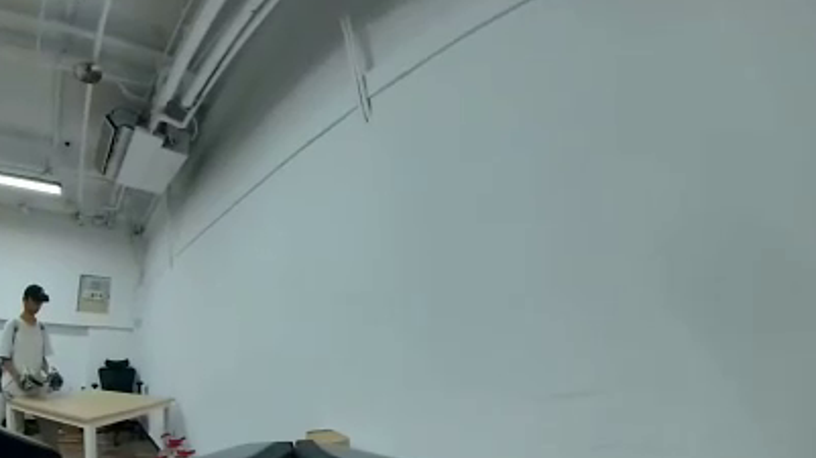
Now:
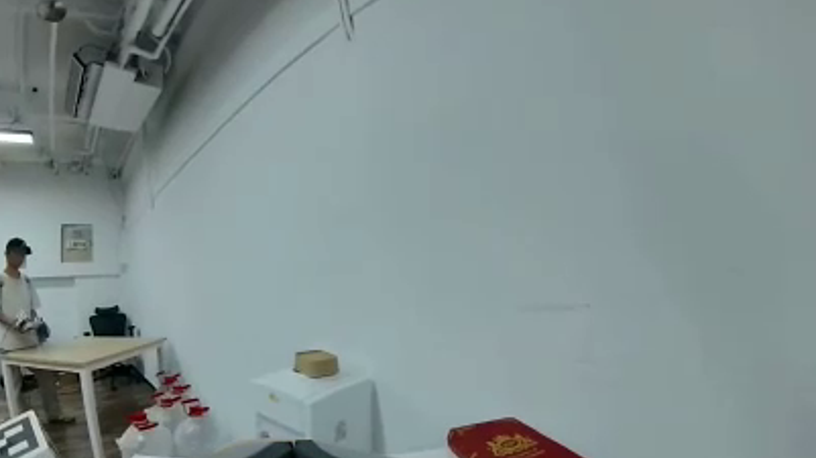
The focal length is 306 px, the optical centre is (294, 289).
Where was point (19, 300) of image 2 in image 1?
[31, 346]
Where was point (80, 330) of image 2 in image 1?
[88, 381]
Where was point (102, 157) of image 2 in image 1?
[126, 214]
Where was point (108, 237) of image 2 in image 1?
[125, 291]
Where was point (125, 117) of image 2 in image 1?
[150, 179]
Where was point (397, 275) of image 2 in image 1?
[412, 358]
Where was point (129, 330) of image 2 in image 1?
[137, 386]
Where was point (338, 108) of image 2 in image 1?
[356, 189]
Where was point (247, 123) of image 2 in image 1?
[267, 196]
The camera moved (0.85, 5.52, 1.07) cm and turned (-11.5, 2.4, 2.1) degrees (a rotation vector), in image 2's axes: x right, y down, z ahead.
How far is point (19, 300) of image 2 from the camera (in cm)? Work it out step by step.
In image 1: (31, 346)
Lens distortion: too large to triangulate
Depth by eye ≈ 211.1 cm
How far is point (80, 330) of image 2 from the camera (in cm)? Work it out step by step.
In image 1: (88, 381)
Lens distortion: too large to triangulate
Depth by eye ≈ 408.3 cm
